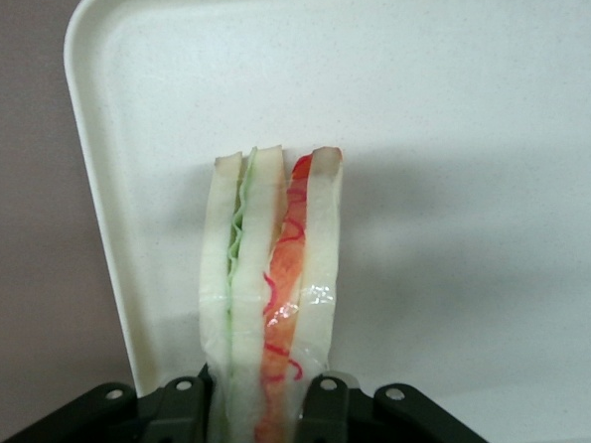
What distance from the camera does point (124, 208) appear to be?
0.593 ft

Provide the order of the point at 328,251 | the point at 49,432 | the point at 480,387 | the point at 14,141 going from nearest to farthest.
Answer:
the point at 49,432
the point at 328,251
the point at 14,141
the point at 480,387

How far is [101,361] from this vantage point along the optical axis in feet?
0.669

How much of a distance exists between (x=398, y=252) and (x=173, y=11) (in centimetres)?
14.8

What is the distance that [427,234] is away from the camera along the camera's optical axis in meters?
0.188

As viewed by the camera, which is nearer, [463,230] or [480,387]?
[463,230]

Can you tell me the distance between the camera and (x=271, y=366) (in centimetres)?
11.6

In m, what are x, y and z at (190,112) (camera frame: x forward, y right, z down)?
(0.173, -0.047, -0.048)

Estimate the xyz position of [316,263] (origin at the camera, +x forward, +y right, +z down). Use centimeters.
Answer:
(13.3, 0.7, 1.5)

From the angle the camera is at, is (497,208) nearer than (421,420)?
No

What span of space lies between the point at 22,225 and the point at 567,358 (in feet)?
0.955

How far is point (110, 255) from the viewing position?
0.178m

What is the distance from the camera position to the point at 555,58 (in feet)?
0.560

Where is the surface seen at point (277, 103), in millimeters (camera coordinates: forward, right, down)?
(173, -8, -52)

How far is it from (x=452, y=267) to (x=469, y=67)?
9.4 cm

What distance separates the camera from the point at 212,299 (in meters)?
0.128

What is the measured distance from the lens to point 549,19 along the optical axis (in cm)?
16.7

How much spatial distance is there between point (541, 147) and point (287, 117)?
120mm

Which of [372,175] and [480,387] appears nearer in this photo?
[372,175]

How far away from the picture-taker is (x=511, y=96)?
0.571 ft

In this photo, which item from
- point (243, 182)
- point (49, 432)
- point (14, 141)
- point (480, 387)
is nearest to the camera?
point (49, 432)

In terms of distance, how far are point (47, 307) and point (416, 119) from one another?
0.205 m

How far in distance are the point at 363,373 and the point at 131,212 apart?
14.5 centimetres
